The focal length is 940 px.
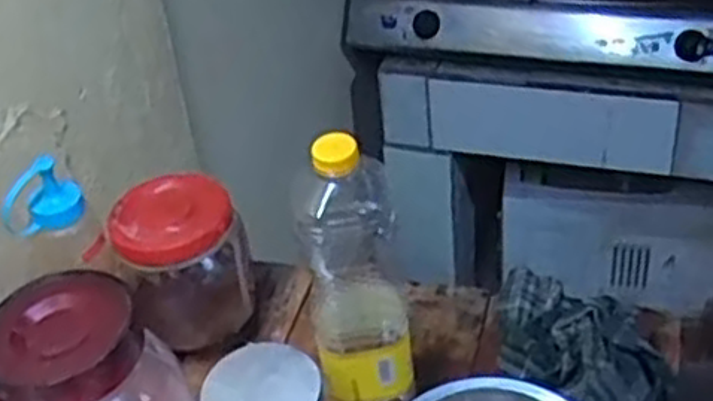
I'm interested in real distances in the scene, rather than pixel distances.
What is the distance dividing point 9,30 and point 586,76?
3.150ft

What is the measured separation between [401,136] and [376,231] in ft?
3.22

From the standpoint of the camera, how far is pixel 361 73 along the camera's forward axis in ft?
5.28

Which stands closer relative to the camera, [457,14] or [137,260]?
[137,260]

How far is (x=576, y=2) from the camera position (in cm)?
148.8

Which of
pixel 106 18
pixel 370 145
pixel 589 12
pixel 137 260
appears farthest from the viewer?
pixel 370 145

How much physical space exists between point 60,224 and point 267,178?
895 millimetres

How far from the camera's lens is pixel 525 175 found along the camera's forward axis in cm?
172.9

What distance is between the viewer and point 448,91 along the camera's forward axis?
5.190 feet

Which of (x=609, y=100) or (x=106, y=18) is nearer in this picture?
(x=106, y=18)

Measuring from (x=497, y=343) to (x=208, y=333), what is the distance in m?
0.26

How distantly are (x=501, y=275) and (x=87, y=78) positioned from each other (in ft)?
3.68

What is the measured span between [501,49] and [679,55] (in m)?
0.28

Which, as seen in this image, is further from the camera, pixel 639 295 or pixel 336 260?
pixel 639 295

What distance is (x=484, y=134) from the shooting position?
5.276 ft

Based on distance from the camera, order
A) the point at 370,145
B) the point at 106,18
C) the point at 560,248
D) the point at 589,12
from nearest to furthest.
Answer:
the point at 106,18 → the point at 589,12 → the point at 370,145 → the point at 560,248

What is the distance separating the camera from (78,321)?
0.63 metres

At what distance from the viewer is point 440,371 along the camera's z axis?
822 mm

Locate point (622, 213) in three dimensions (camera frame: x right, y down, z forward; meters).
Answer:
(0.498, 0.025, 1.734)

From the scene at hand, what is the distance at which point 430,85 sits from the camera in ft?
5.20

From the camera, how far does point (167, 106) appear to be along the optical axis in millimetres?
1101

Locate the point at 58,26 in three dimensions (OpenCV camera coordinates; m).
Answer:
(-0.283, -0.167, 0.897)

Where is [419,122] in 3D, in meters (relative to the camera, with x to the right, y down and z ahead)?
(0.111, -0.136, 1.627)
